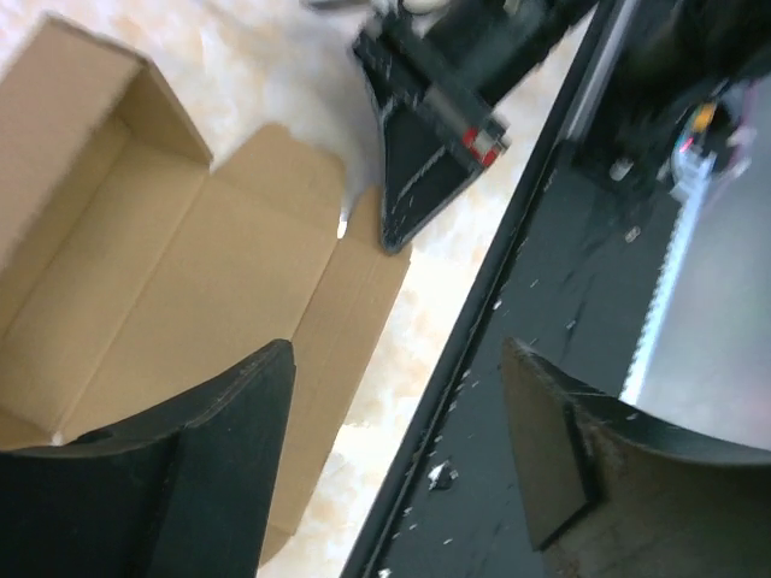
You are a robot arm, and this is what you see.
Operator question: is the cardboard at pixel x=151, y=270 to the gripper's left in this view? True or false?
True.
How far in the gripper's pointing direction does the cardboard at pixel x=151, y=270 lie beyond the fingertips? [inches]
About 4.1in.
